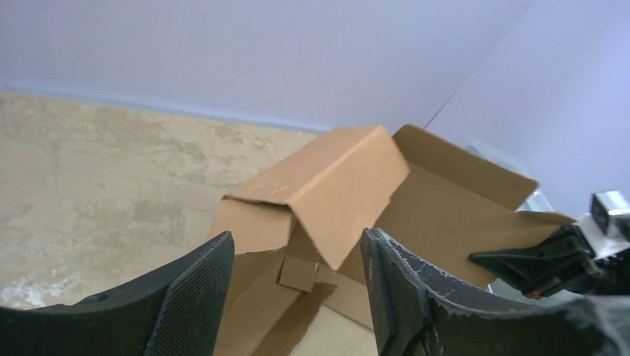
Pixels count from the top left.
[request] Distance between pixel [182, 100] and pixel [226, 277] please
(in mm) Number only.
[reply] 624
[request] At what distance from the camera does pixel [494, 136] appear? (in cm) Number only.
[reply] 86.7
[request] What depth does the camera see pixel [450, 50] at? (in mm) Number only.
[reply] 837
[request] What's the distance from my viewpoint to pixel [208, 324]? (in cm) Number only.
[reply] 11.0
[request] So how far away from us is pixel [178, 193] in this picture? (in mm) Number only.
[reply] 530
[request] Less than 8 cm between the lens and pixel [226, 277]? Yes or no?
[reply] no
